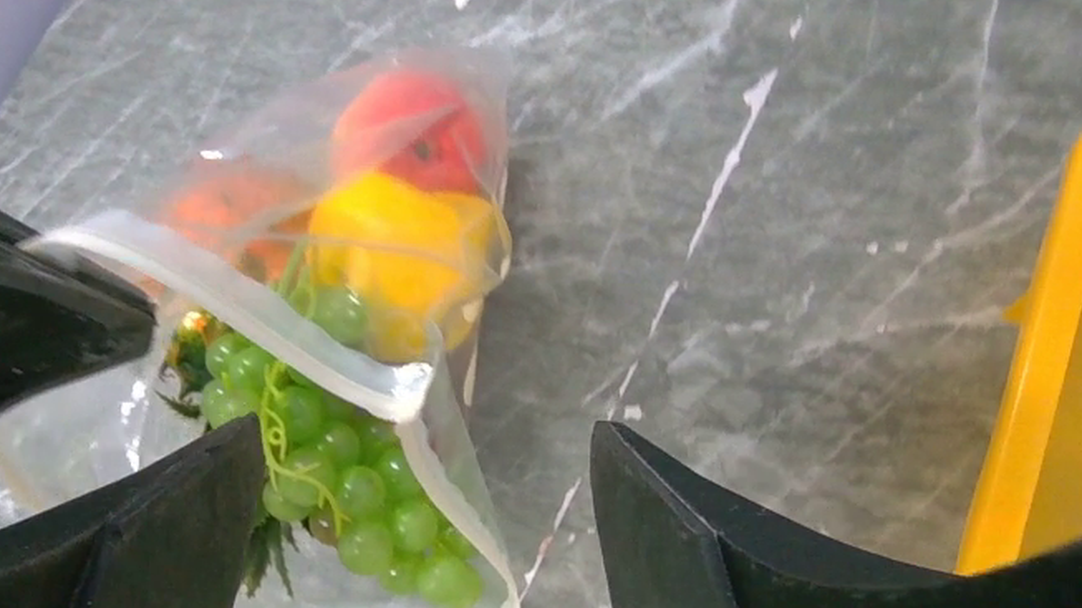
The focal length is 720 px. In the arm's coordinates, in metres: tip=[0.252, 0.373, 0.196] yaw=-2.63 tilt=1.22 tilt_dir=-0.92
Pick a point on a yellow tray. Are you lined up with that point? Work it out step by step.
Yellow tray: at (1059, 491)
Where the gripper would land if it went straight down: (595, 514)
Gap right in the image ≈ 0.168 m
Gap up in the image ≈ 0.003 m
Image right, in the arm's axes = (cos(yaw), sin(yaw)) = (cos(-2.63), sin(-2.63)) = (-0.872, -0.490)
Image up, in the arm's axes = (-sin(yaw), cos(yaw)) = (0.490, -0.872)
Move = gap right · image right + gap up · image up = 0.168 · (-0.872, -0.490) + 0.003 · (0.490, -0.872) = (-0.145, -0.085) m
New position = tip + move = (0.252, 0.373) + (-0.145, -0.085) = (0.107, 0.288) m
Length of the move = √((-0.145)² + (-0.085)²) = 0.168 m
Lined up (within 0.02 m)? 0.168 ≥ 0.02, so no
